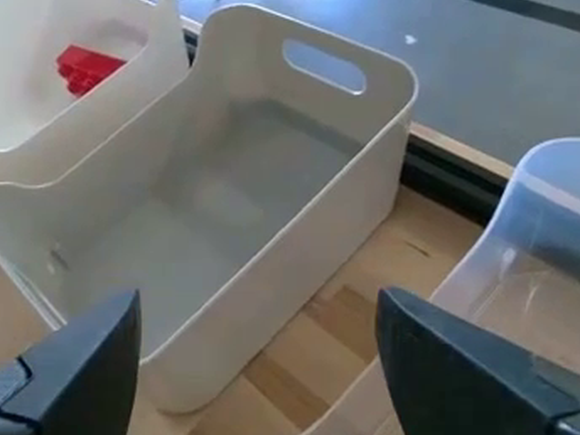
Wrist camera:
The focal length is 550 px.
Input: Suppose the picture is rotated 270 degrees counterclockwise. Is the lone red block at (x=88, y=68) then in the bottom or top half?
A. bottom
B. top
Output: B
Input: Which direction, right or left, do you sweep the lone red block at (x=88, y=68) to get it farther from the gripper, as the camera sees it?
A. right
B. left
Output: B
